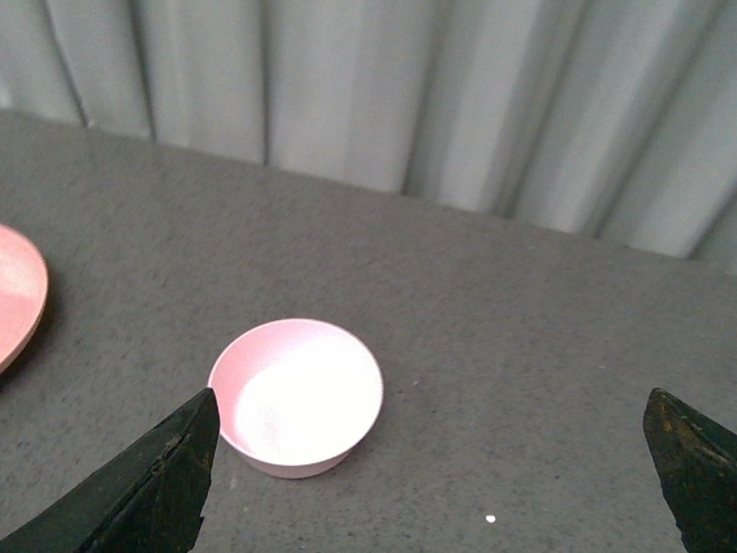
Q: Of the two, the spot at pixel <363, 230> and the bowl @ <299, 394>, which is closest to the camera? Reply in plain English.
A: Closer: the bowl @ <299, 394>
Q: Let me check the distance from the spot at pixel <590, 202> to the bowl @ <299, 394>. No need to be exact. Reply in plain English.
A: My estimate is 428 millimeters.
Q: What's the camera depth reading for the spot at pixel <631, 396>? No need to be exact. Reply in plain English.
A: It's about 449 millimeters away.
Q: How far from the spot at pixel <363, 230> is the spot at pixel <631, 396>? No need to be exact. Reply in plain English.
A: Roughly 315 millimeters in a straight line.
